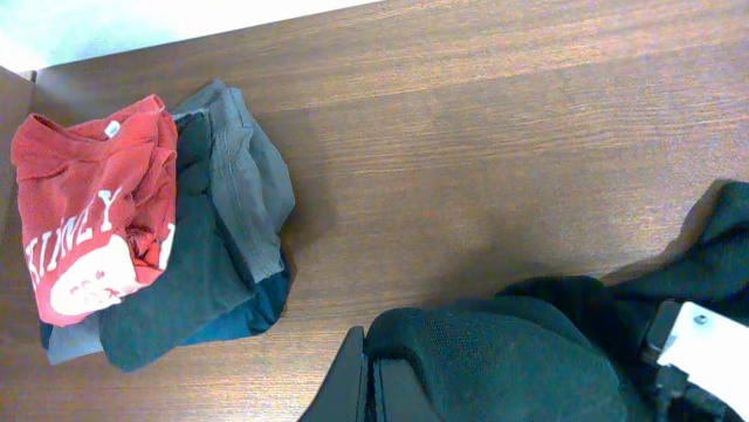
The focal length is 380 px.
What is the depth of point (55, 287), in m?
0.324
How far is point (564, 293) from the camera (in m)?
0.369
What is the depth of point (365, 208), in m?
0.451
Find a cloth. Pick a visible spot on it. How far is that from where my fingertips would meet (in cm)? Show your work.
Where the fingertips would meet: pixel (372, 346), depth ≈ 9.5 cm
Cloth: pixel (95, 168), depth ≈ 35.7 cm
Forward = object depth - fingertip depth = 35.7 - 9.5 = 26.2 cm
Right of the fingertips ≈ -26.5 cm
Down from the fingertips ≈ -7.5 cm
Total distance = √(forward² + right² + down²) = √(26.2² + (-26.5)² + (-7.5)²) = 38.0 cm
